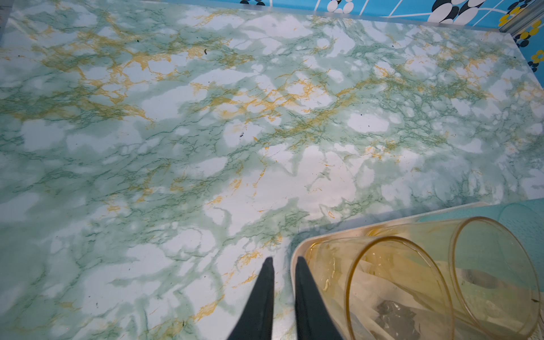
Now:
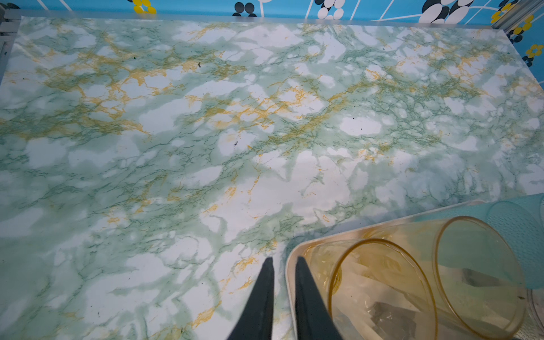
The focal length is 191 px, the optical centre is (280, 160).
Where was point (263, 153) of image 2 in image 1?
[269, 146]
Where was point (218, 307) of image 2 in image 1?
[221, 301]
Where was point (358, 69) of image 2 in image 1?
[367, 65]
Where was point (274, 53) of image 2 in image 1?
[283, 43]
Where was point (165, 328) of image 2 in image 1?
[166, 321]
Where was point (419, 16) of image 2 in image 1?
[428, 15]
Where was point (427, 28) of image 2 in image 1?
[436, 27]
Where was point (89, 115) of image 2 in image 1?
[89, 98]
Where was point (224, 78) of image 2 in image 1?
[230, 67]
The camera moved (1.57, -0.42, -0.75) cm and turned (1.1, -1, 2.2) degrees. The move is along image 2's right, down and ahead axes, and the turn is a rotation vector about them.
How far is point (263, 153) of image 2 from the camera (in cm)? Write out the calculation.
In image 1: (269, 146)
Lens distortion: small
With the camera's turn undone = (269, 146) rotated by (-1.1, 1, -2.2) degrees = (272, 150)
Parallax in x = 272 - 263 = 9 px, too small to triangulate
Depth by eye ≈ 31.3 cm
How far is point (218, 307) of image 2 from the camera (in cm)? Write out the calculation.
In image 1: (221, 301)
Lens distortion: small, but non-square pixels can throw off triangulation
Depth by eye ≈ 23.9 cm
